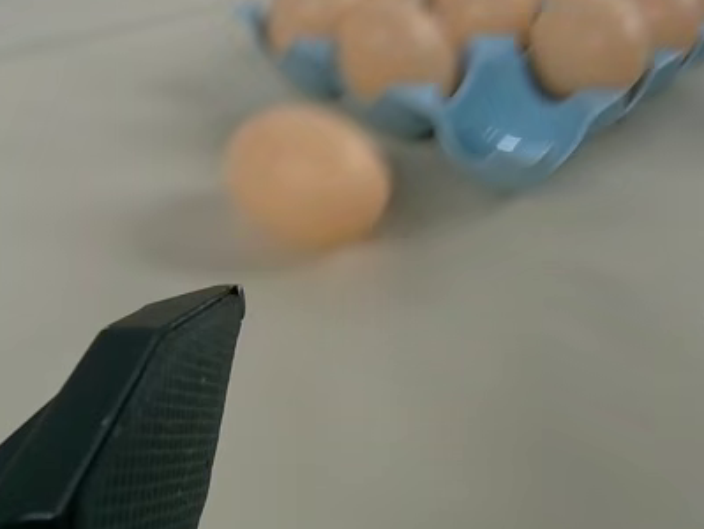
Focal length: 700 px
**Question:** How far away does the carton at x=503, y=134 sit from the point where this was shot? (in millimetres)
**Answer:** 242 mm.

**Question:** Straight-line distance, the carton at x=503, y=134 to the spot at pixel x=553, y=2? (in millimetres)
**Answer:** 67 mm.

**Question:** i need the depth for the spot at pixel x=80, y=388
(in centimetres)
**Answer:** 7.0 cm.

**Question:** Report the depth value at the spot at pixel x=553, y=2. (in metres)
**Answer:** 0.265 m.

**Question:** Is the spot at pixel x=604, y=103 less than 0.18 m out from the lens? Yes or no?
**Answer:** No.

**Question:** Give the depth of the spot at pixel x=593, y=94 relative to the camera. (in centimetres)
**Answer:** 24.1 cm.

